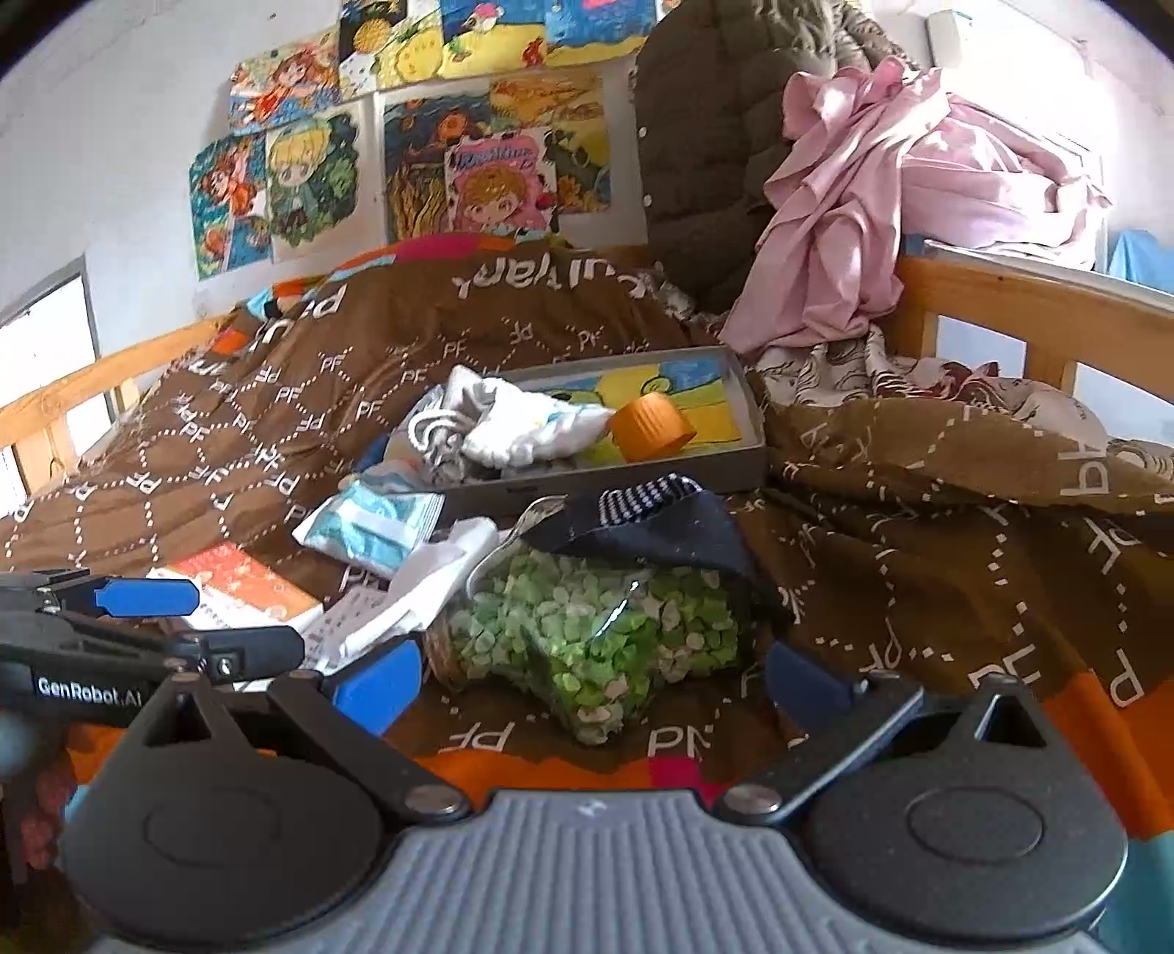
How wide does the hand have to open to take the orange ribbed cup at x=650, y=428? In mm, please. 53 millimetres
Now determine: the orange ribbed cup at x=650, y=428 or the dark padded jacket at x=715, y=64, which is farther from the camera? the dark padded jacket
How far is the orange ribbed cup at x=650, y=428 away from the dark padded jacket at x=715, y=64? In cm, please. 73.3 centimetres
